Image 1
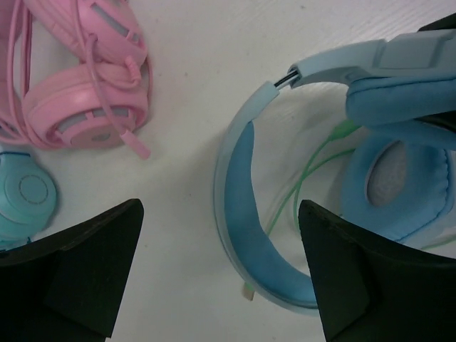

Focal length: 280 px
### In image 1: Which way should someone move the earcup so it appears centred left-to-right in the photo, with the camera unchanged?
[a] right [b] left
[a]

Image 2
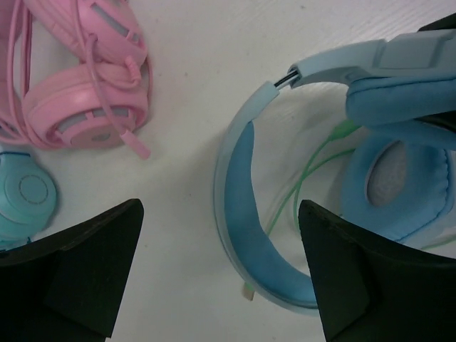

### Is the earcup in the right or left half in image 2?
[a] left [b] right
[a]

